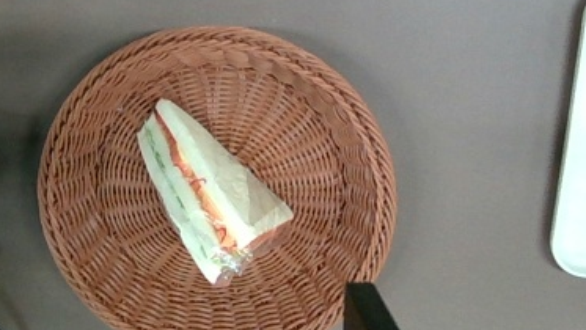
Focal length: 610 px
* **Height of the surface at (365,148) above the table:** 5.2 centimeters
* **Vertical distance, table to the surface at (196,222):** 10.4 centimeters
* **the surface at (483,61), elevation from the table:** 0.0 centimeters
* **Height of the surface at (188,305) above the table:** 1.7 centimeters
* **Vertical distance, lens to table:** 51.9 centimeters
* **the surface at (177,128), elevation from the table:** 5.4 centimeters
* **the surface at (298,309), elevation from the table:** 3.4 centimeters
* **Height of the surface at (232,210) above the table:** 11.2 centimeters
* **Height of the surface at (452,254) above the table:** 0.0 centimeters
